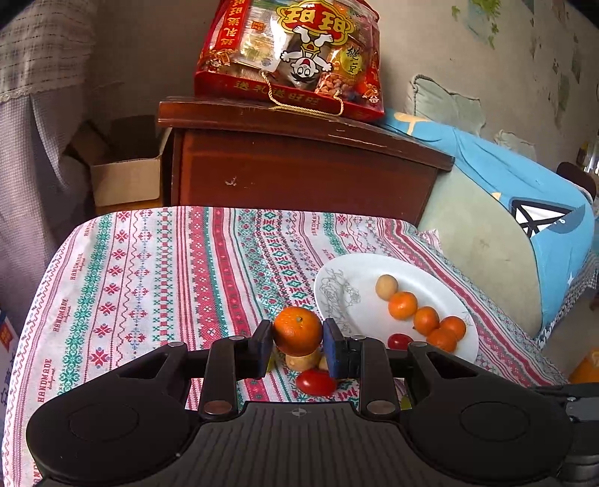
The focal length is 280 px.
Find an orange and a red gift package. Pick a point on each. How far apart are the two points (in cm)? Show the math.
Orange: at (296, 327), depth: about 14.8 cm
Red gift package: at (304, 54), depth: about 42.5 cm
Offset across the image: about 41.9 cm
Depth offset = 42.5 - 14.8 = 27.7 cm
Total distance = sqrt(offset across the image^2 + depth offset^2) = sqrt(41.9^2 + 27.7^2) = 50.2 cm
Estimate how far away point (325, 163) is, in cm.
36.7
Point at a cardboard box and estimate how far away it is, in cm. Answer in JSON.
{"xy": [123, 161], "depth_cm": 36.9}
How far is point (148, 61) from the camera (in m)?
0.472
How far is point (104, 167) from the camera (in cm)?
35.4
